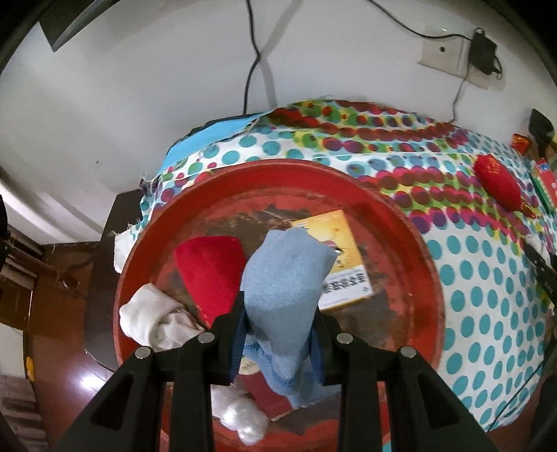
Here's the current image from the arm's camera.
Which has the larger depth value, the spot at 203,119 or the yellow box? Reply in plain English. If it isn't there, say none.
Answer:
Of the spot at 203,119 and the yellow box, the more distant from the viewpoint is the spot at 203,119.
is there a red tray here
Answer:
Yep
Depth estimate for the spot at 415,247, please. Reply in plain English.
Answer:
The z-distance from the camera to the spot at 415,247 is 16.1 centimeters.
